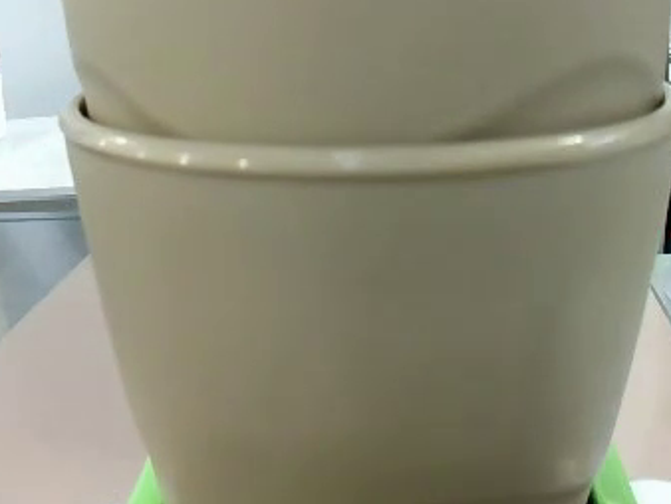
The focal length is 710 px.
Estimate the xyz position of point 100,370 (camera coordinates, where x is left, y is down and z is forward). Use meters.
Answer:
(0.197, 0.100, 0.574)

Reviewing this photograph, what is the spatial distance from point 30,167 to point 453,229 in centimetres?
134.8

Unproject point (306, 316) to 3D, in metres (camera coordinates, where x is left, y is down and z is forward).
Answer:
(0.003, 0.006, 0.069)

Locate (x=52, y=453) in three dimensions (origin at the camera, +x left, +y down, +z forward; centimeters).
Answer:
(20.0, 14.4, 46.9)

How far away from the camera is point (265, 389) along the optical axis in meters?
0.074

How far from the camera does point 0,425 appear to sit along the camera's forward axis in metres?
0.502

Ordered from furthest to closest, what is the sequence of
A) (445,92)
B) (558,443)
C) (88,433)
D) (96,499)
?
(88,433), (96,499), (558,443), (445,92)

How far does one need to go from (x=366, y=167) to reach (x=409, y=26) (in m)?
0.013

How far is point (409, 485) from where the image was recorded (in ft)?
0.260

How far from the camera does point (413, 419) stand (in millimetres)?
75

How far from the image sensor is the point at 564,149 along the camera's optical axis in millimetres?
63

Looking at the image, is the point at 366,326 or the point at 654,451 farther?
the point at 654,451

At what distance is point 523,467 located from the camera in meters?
0.082

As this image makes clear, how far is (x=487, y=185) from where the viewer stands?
0.063 meters

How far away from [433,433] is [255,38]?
0.045m

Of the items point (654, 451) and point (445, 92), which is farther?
point (654, 451)

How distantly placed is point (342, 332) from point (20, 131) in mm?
1771

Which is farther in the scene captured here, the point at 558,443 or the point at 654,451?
the point at 654,451

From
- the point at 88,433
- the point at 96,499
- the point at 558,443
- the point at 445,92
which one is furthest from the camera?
the point at 88,433

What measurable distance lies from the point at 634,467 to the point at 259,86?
430 mm

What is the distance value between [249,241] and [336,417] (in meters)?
0.022

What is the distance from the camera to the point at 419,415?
7.4 centimetres

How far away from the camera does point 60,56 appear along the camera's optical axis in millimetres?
2356
